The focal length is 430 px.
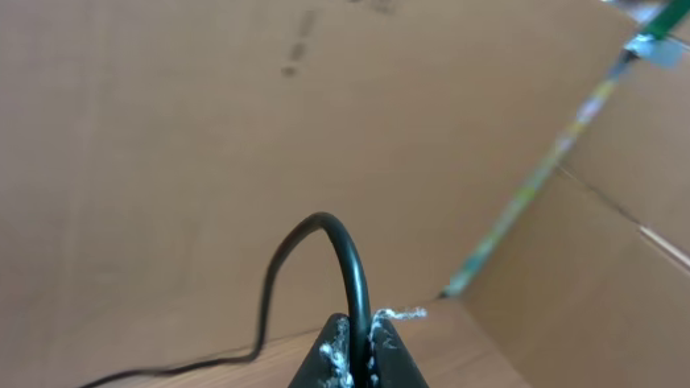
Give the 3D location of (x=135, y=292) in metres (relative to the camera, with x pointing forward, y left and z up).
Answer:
(0.563, 0.268, -0.126)

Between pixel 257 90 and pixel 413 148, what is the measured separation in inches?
11.26

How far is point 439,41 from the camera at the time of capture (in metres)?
0.546

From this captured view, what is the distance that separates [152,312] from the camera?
1.972 ft

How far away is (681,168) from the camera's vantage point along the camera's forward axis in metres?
0.737

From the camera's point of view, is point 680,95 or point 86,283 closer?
point 86,283

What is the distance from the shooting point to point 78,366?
59.7cm

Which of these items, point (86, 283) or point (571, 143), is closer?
point (86, 283)

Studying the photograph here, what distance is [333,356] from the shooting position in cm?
7.2

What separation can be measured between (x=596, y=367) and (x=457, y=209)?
443 mm

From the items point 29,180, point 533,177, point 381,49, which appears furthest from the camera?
point 533,177

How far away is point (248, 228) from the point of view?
1.952ft

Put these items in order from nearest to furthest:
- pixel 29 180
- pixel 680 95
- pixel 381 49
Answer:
pixel 29 180 < pixel 381 49 < pixel 680 95

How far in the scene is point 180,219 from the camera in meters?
0.526

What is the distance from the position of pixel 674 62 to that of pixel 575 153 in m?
0.238

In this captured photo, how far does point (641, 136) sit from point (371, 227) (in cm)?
55.0

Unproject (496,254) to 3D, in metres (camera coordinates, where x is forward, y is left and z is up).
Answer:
(1.054, -0.380, -0.150)

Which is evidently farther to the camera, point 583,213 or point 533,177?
point 533,177

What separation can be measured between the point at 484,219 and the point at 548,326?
28.0 cm

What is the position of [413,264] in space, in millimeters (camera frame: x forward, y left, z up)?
(917, -148, -151)

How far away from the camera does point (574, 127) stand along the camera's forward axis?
35.01 inches

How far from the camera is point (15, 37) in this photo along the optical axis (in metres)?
0.336

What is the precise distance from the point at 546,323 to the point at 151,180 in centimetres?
87.6
